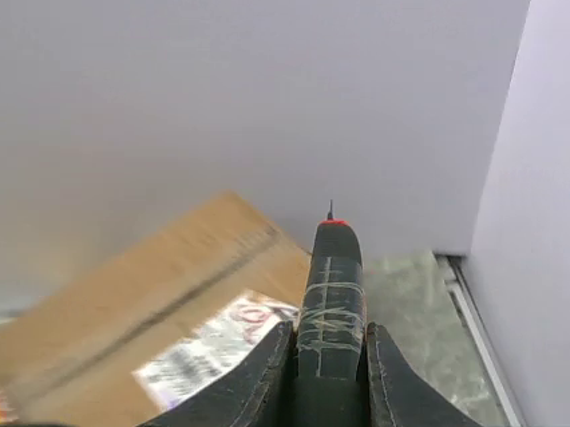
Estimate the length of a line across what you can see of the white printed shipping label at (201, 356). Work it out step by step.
Real span ≈ 12.2 cm
Endpoints: (149, 394), (278, 302)
Span in the image = sqrt((278 - 149)^2 + (394 - 302)^2) = 158 px
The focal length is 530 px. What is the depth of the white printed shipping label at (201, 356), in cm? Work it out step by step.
Distance = focal length * real span / span in the image = 530 * 12.2 / 158 = 40.9 cm
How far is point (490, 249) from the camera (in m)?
0.65
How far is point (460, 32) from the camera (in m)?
0.48
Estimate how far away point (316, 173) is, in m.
0.59
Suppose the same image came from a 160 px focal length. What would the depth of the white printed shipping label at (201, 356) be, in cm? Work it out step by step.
Distance = focal length * real span / span in the image = 160 * 12.2 / 158 = 12.4 cm
